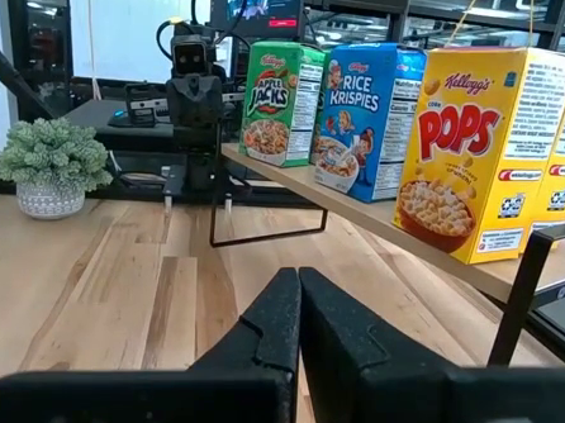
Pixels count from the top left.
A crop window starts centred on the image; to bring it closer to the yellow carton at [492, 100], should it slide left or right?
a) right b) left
a
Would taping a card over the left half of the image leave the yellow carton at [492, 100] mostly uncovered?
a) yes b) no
a
